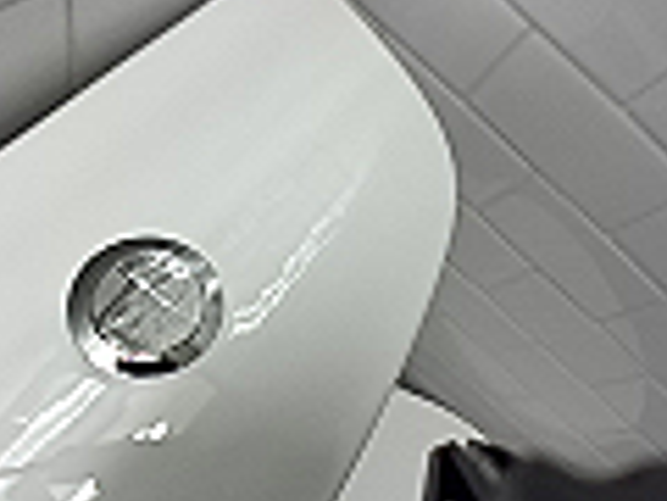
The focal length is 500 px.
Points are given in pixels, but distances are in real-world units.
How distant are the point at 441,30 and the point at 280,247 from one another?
21.3 cm

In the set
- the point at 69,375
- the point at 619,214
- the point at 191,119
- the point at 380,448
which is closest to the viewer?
the point at 69,375

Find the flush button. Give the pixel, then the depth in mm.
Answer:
(147, 303), 216 mm

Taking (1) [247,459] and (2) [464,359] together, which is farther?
(2) [464,359]

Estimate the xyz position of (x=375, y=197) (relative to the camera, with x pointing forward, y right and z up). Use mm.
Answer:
(277, 24, 29)

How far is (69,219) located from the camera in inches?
8.60

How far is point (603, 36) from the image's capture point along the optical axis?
294 millimetres

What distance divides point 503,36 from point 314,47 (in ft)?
0.424

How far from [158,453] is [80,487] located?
0.090ft

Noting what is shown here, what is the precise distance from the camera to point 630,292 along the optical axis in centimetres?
39.4

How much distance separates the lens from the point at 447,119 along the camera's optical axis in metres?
0.392

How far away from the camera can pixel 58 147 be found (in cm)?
23.2

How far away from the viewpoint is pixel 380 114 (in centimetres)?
29.9

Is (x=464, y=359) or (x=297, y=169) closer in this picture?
(x=297, y=169)

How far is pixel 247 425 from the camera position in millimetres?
211

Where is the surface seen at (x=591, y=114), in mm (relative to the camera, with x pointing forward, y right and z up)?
(326, 174, 92)

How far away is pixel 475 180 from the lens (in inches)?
16.30

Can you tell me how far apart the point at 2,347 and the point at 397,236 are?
0.605 ft
